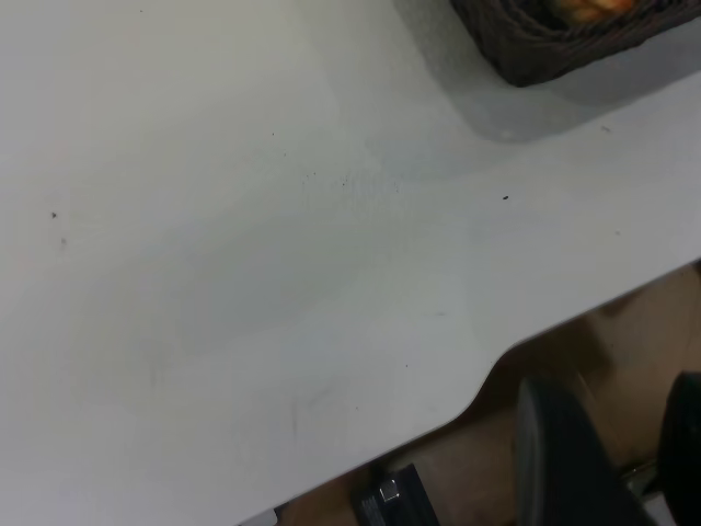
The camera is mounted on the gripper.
**does the spot at (55, 461) exceed 70 centimetres in distance from the camera
Reply YES or NO.**
NO

**What is the depth value of the spot at (486, 102), in centimeters?**
47.0 centimetres or so.

**For this image, determine the depth of the spot at (96, 252). Measure in centimeters.**
The camera is 44.5 centimetres from the spot at (96, 252).

